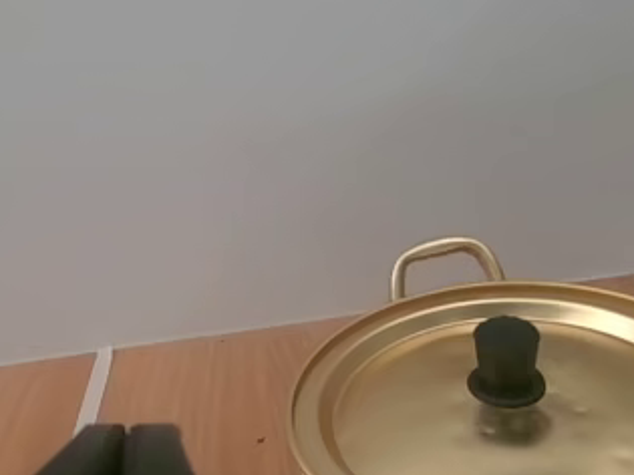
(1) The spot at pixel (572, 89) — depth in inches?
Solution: 18.7 inches
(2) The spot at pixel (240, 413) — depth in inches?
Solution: 17.3 inches
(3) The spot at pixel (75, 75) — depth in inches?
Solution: 17.6 inches
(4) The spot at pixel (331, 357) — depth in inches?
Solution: 13.8 inches
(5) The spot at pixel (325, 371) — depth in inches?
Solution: 13.3 inches
